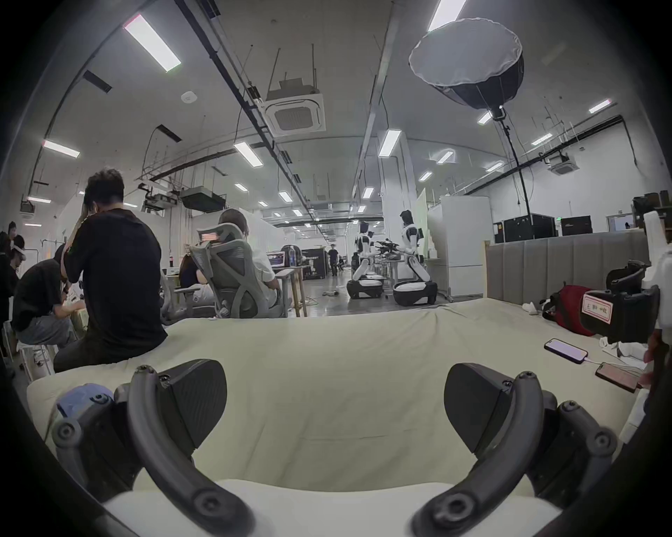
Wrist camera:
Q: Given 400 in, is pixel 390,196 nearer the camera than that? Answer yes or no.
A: yes
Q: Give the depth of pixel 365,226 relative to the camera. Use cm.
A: 410.4
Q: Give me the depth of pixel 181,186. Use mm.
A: 5282
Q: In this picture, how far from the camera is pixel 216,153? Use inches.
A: 156.6
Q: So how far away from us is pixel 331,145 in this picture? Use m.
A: 5.765
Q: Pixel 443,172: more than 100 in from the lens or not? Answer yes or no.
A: yes
